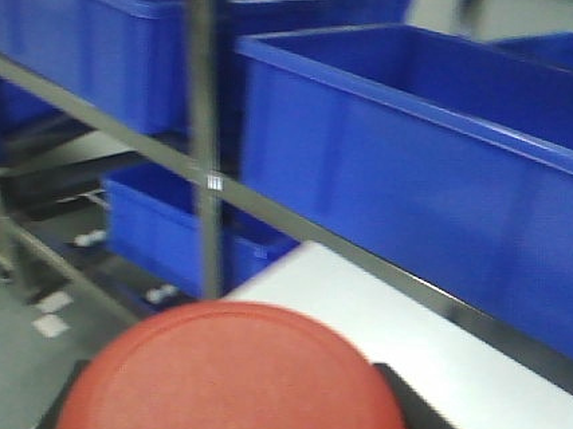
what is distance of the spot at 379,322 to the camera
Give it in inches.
21.5 inches
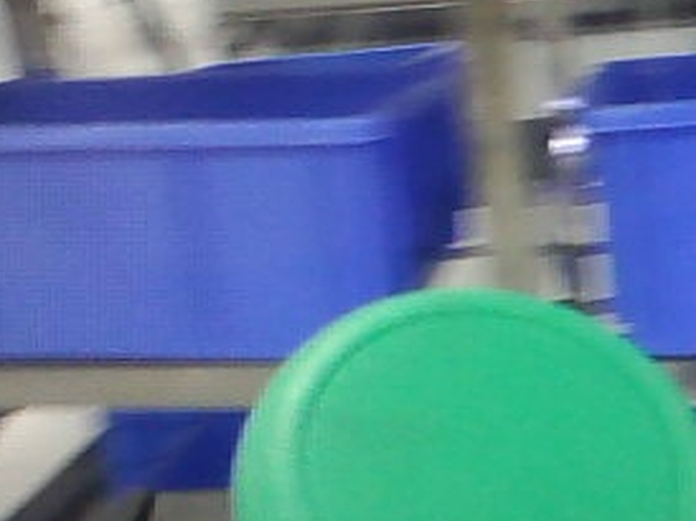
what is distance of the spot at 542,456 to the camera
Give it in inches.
3.5 inches
